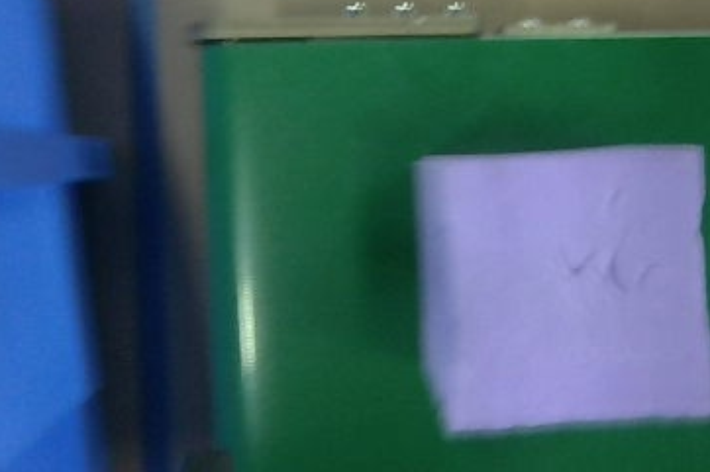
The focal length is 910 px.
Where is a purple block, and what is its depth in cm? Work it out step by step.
Position in the image: (561, 259)
Endpoints: (422, 297), (705, 281)
Size in pixels = √((705 - 422)² + (297 - 281)²) = 283 px
True size ≈ 7.4 cm
Distance = focal length · true size / size in pixels = 910 · 7.4 / 283 = 23.8 cm
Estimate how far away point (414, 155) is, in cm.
24.8
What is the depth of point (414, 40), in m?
0.25
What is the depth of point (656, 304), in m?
0.23
